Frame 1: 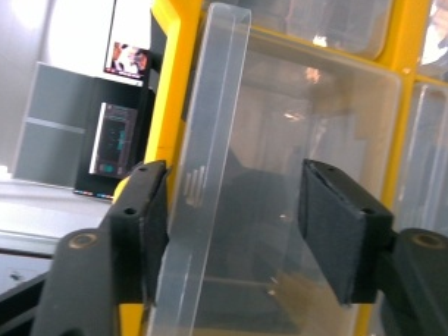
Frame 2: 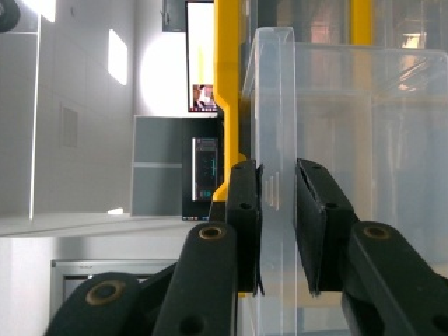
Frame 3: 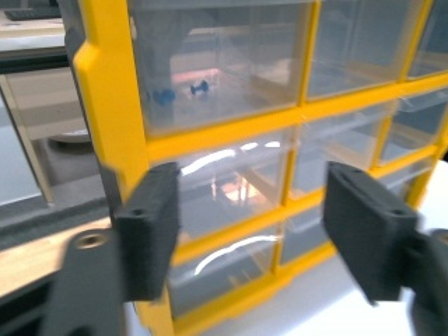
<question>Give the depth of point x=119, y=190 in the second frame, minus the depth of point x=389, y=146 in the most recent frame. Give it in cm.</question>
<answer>302.7 cm.</answer>
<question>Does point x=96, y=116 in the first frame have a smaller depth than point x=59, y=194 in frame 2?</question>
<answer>Yes.</answer>
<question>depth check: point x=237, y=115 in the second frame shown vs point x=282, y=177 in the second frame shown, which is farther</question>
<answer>Point x=237, y=115 in the second frame shown.</answer>
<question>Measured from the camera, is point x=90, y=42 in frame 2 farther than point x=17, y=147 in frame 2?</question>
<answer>Yes.</answer>
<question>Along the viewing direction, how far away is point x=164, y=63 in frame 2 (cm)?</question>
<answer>Approximately 357.2 cm.</answer>
